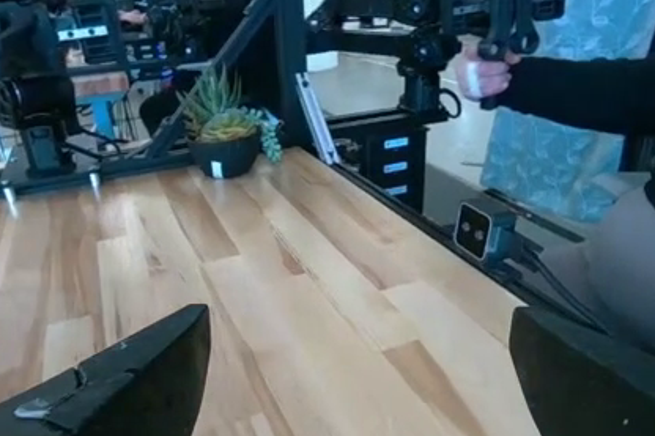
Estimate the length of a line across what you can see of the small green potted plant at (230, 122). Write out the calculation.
Actual size ≈ 14.4 cm
Endpoints: (221, 69), (240, 175)
Apparent size = √((240 - 221)² + (175 - 69)²) = 108 px
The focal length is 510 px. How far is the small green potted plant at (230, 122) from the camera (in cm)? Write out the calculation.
Distance = focal length × actual size / apparent size = 510 × 14.4 / 108 = 68.0 cm
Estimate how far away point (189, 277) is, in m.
0.476
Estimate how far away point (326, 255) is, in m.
0.501
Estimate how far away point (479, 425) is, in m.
0.306
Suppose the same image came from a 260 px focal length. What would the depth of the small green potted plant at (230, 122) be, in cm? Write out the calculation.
Distance = focal length × actual size / apparent size = 260 × 14.4 / 108 = 34.7 cm
